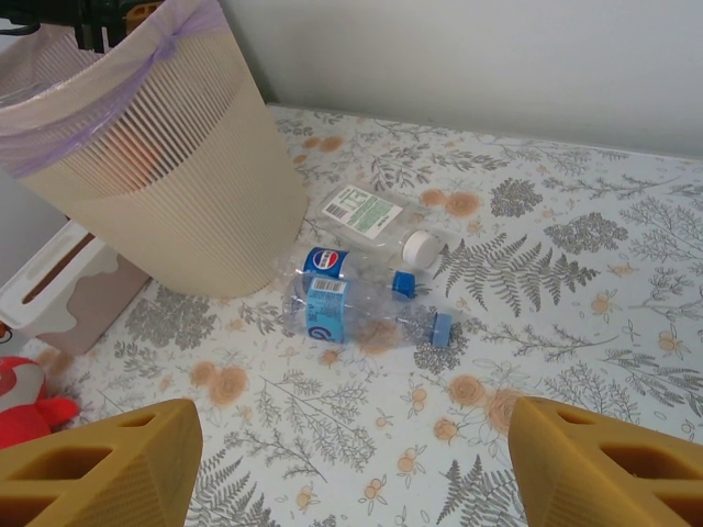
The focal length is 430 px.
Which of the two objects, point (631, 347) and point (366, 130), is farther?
point (366, 130)

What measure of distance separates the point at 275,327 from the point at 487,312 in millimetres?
235

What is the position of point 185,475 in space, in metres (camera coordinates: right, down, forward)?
(-0.034, 0.043, 0.087)

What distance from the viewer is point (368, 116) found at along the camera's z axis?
0.701m

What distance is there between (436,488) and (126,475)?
0.333 metres

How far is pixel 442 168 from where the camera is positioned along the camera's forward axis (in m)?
0.571

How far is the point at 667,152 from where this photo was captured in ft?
1.693

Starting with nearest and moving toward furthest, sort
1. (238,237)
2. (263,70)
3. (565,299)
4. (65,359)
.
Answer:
(565,299), (238,237), (65,359), (263,70)

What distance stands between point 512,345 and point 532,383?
3.9 centimetres

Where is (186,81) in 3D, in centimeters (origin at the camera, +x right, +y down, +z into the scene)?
(-14.8, -16.1, 38.3)

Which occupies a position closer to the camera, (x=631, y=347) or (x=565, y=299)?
(x=631, y=347)

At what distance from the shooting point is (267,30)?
766 millimetres

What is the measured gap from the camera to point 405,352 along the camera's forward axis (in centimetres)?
42.6

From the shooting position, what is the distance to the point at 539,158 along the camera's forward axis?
52.3cm

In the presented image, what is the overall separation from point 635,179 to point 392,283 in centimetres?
28.4

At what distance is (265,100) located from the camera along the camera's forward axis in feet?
3.080

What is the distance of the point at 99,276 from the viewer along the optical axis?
1.846 feet

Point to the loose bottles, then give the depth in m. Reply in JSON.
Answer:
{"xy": [363, 307], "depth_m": 0.421}
